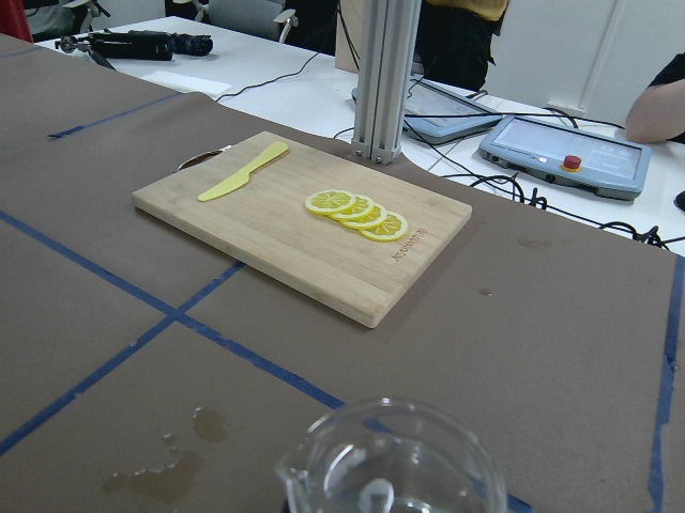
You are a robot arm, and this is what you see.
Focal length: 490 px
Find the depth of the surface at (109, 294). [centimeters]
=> 46.3
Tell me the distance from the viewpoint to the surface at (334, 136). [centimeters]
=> 100.9
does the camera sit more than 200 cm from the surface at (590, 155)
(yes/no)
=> no
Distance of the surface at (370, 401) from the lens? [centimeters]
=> 38.7
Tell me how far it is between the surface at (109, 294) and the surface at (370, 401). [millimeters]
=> 264
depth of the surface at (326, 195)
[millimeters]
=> 587
